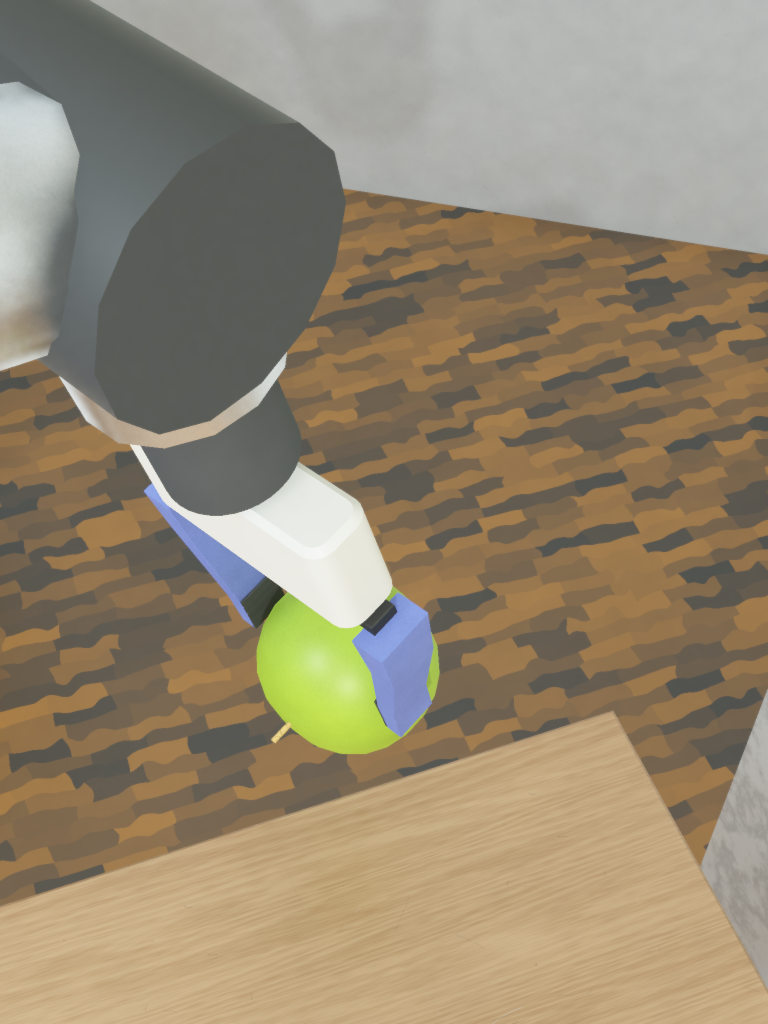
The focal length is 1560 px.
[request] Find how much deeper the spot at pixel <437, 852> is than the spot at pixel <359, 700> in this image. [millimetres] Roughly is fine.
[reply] 96 mm
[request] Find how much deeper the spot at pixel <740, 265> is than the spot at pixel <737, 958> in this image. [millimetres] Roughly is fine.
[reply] 1712 mm
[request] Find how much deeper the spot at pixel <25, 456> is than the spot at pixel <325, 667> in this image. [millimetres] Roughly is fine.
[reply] 1487 mm
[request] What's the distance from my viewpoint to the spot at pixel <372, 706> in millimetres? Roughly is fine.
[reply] 636 mm
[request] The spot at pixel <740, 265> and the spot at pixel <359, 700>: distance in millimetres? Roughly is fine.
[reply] 1921 mm
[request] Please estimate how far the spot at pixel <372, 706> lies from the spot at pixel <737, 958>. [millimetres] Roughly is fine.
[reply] 213 mm
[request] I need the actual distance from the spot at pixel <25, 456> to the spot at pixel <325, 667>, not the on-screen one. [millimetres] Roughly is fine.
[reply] 1564 mm
